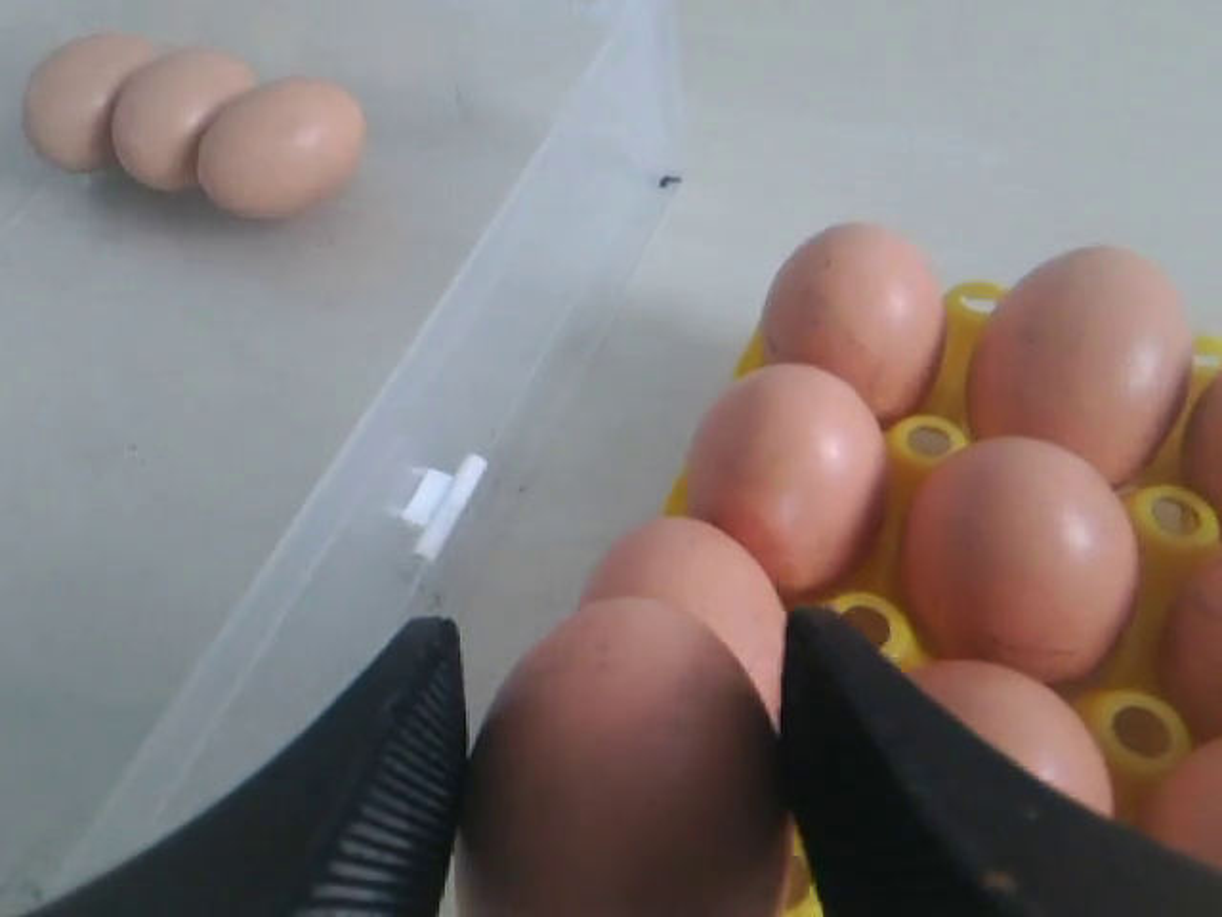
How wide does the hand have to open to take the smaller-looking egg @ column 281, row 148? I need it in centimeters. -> 5.6
